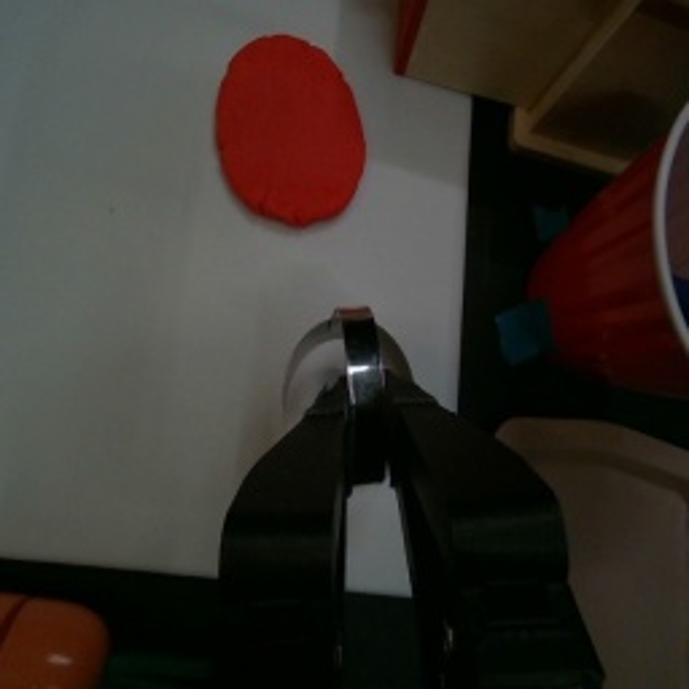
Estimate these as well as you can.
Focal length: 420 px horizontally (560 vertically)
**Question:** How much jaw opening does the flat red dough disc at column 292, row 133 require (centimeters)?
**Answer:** Looks like 7.6 cm.

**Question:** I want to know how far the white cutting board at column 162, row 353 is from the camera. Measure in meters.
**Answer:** 0.208 m.

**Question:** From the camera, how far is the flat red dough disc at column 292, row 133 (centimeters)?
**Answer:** Approximately 22.0 cm.

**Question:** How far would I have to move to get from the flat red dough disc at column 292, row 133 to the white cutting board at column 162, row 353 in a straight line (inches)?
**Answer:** 4.2 in or so.

